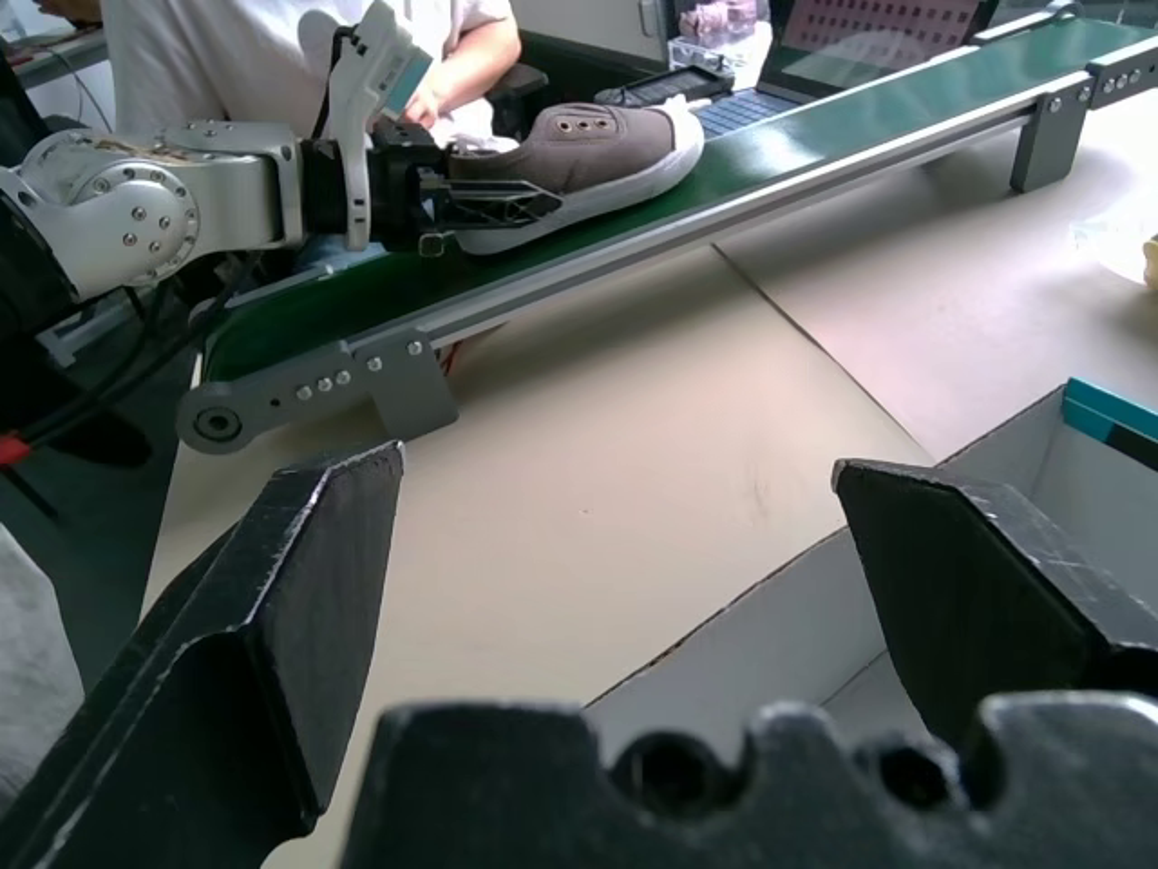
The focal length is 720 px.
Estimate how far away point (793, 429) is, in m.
0.37
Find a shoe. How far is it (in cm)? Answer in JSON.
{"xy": [605, 158], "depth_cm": 39.3}
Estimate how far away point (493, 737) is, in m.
0.05
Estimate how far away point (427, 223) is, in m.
0.37
